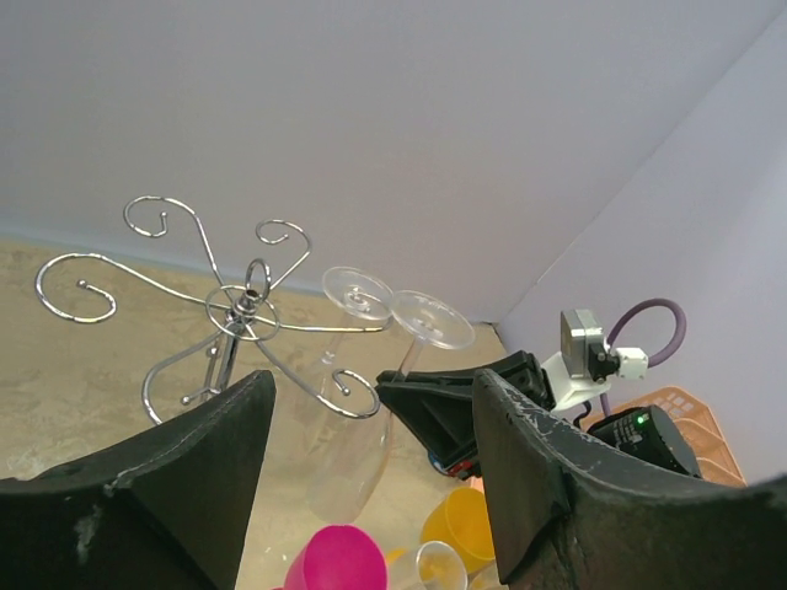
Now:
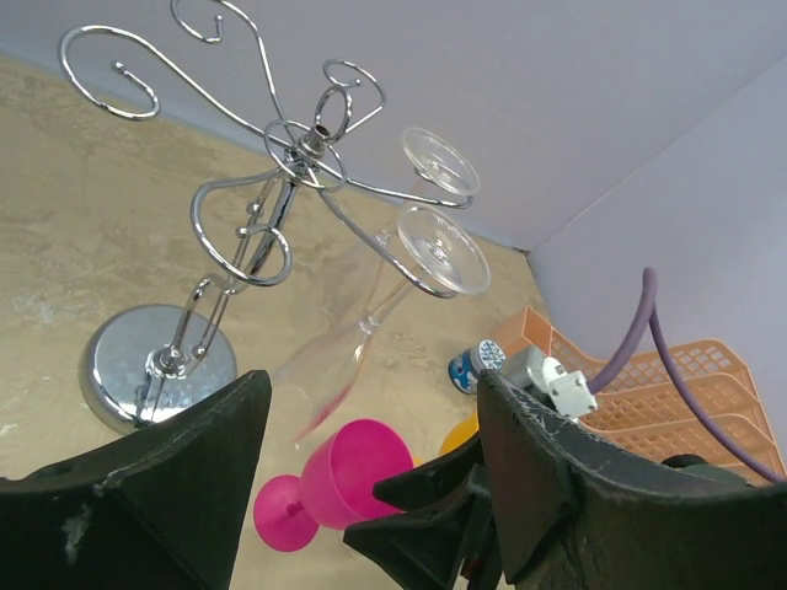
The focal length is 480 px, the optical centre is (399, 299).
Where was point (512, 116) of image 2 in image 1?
[451, 211]
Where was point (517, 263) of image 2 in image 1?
[486, 337]
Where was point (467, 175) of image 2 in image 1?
[386, 297]
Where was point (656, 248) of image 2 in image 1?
[607, 306]
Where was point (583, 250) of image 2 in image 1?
[545, 315]
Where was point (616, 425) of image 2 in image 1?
hidden
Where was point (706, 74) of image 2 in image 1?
[614, 151]
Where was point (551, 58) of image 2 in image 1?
[474, 160]
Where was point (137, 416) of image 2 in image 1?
hidden
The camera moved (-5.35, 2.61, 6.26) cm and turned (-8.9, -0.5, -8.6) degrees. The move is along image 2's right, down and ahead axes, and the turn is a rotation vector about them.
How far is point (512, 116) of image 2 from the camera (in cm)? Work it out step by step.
Match in image 1: (451, 211)
Lens distortion: small
Corrected for the turn = (451, 211) rotated by (8.9, 0.5, 8.6) degrees = (476, 141)
Disparity in x = 476 - 512 = -36 px
Pixels from centre = 476 - 399 = 77 px
Depth = (focal length * move right - pixels from centre * move ahead) / disparity = (480 * (-5.35) - 77 * 6.26) / (-36) = (-2568 - 482.02) / (-36) = -3050.02 / (-36) = 84.7 cm
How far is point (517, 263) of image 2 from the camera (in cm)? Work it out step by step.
Match in image 1: (486, 337)
Lens distortion: small
Corrected for the turn = (486, 337) rotated by (8.9, 0.5, 8.6) degrees = (489, 275)
Disparity in x = 489 - 517 = -28 px
Pixels from centre = 489 - 399 = 90 px
Depth = (focal length * move right - pixels from centre * move ahead) / disparity = (480 * (-5.35) - 90 * 6.26) / (-28) = (-2568 - 563.4) / (-28) = -3131.4 / (-28) = 111.8 cm
